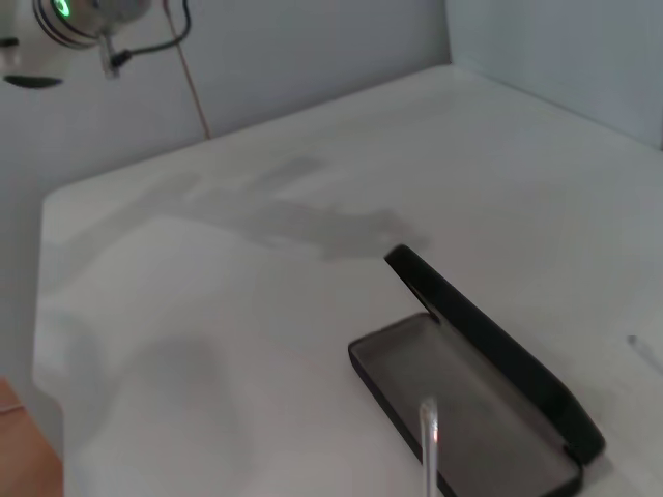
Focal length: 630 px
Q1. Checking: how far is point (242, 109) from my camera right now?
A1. approx. 82.1 centimeters

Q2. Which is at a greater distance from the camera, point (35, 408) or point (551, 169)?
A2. point (35, 408)

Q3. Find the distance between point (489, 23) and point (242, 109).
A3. approx. 32.5 centimeters

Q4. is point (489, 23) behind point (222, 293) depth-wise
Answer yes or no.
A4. yes

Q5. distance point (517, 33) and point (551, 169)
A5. approx. 20.5 centimeters

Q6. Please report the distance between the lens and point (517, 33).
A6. approx. 72.3 centimeters

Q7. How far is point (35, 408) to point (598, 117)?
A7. approx. 77.6 centimeters

